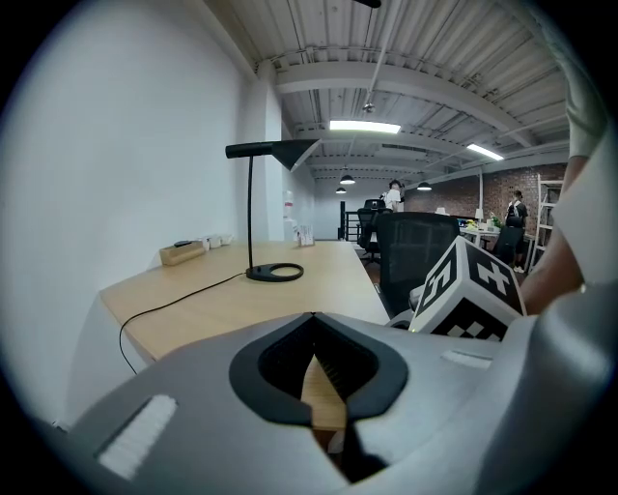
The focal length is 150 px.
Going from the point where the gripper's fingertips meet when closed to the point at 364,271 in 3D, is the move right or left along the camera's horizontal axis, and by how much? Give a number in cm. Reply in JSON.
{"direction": "right", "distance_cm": 20.6}

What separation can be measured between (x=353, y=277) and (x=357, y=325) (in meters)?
0.429

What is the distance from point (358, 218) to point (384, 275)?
1724 mm

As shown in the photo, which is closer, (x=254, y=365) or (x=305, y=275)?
(x=254, y=365)

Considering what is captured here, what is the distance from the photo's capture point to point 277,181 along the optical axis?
5.360 feet

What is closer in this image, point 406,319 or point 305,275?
point 406,319

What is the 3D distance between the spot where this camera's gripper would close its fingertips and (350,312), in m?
0.245

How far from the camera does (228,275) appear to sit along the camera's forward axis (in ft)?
1.686

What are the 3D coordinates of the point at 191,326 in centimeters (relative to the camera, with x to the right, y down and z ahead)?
(-26.0, 18.3, 24.4)

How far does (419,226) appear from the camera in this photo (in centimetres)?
63.2

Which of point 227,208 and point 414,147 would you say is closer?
point 227,208

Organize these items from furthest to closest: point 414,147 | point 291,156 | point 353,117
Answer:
point 414,147, point 353,117, point 291,156

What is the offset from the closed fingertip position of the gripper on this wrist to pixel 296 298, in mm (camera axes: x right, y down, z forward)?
(-42, 94, 269)

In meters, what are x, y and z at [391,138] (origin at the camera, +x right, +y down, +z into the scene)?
(1.911, -2.453, 2.702)

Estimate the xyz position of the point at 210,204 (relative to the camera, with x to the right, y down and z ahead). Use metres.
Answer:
(-0.753, -0.297, 0.958)

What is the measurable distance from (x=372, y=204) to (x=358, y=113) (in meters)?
1.955

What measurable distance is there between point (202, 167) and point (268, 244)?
0.751 meters

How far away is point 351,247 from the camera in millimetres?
901

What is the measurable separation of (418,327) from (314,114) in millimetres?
3393

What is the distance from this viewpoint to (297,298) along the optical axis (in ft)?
1.244

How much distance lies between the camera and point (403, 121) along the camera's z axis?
7.174 ft

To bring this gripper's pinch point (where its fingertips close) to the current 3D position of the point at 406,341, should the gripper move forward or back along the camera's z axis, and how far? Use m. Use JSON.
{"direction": "back", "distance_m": 0.051}

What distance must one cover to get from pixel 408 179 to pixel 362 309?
18.433 ft

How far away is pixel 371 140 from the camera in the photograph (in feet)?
9.191

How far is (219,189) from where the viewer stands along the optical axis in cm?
104.8

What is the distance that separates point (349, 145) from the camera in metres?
3.490

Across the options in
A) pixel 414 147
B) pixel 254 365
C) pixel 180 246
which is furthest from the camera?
pixel 414 147
